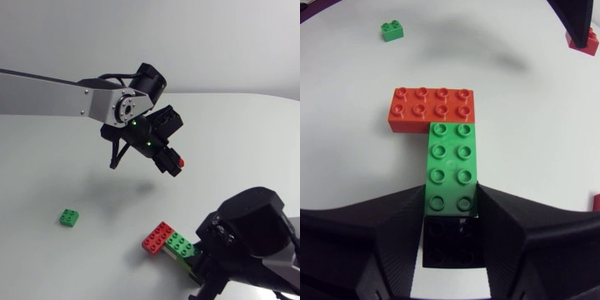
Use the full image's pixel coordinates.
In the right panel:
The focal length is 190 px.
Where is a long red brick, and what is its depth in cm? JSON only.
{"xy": [431, 105], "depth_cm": 14.2}
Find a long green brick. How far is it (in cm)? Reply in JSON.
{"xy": [450, 162], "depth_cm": 12.3}
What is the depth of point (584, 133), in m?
0.203
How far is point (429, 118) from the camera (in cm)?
13.8
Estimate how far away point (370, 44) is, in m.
0.263
